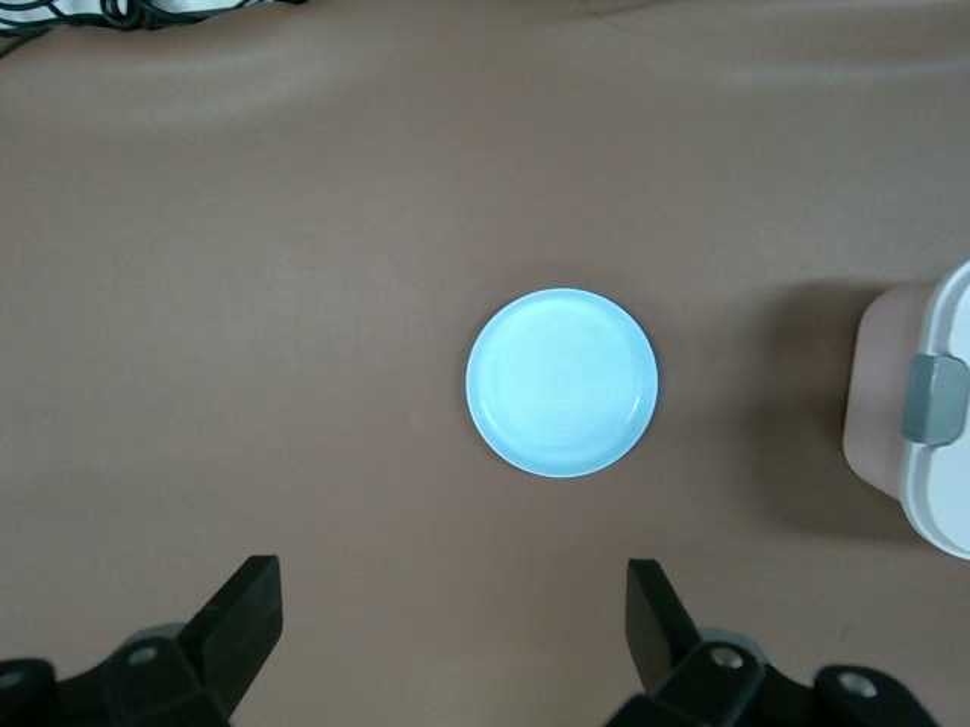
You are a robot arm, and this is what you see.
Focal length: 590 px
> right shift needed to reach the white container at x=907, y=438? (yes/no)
Yes
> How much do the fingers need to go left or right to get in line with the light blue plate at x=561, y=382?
Right: 8.1 centimetres
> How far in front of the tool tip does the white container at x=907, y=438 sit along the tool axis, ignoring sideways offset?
Roughly 27.4 centimetres
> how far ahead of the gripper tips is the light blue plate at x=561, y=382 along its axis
Roughly 42.7 centimetres
